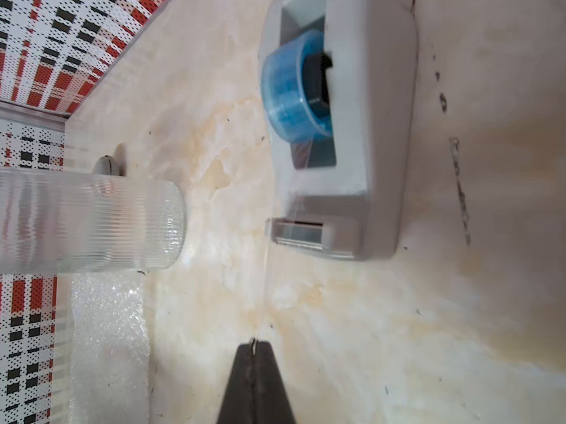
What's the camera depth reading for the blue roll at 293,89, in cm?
10.6 centimeters
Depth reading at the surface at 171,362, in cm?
24.7 centimeters
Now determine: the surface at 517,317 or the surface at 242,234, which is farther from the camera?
the surface at 242,234
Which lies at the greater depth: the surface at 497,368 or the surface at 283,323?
the surface at 283,323
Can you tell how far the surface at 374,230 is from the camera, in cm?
11.7 centimeters
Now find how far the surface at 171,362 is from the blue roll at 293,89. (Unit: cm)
25.4 centimeters
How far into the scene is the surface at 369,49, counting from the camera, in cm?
10.4 centimeters
